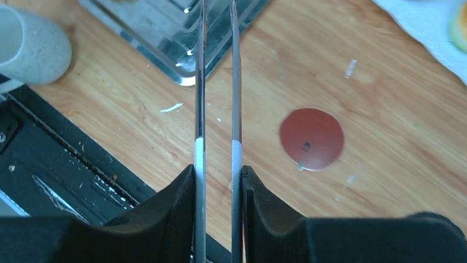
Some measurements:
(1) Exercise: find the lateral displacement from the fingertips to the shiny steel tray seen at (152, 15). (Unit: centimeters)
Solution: left: 11.2
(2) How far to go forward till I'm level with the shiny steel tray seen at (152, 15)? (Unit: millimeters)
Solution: 308
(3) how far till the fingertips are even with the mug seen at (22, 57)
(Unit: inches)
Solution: 8.1
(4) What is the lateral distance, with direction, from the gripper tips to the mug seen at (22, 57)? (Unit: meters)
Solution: left: 0.256
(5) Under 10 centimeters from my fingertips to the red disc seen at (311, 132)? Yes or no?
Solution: No
